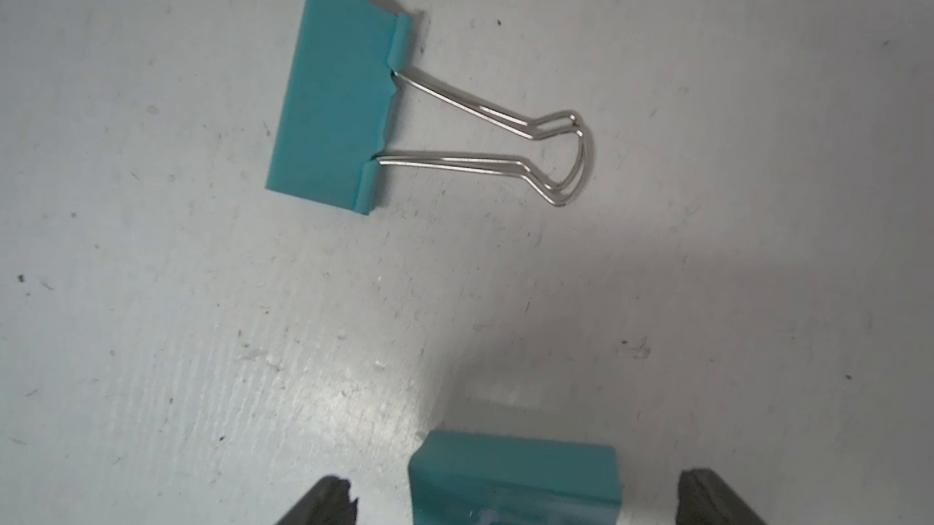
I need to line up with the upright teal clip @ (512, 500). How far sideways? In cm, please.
Should be 0.3 centimetres to the right.
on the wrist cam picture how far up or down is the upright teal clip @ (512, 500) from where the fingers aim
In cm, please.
0.4 centimetres down.
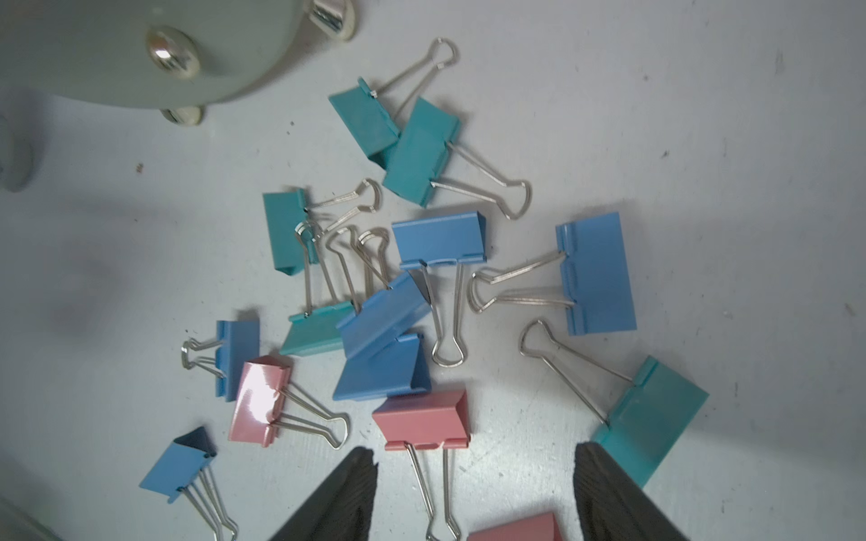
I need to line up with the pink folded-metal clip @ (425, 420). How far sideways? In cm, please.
Should be 1.9 centimetres to the left.
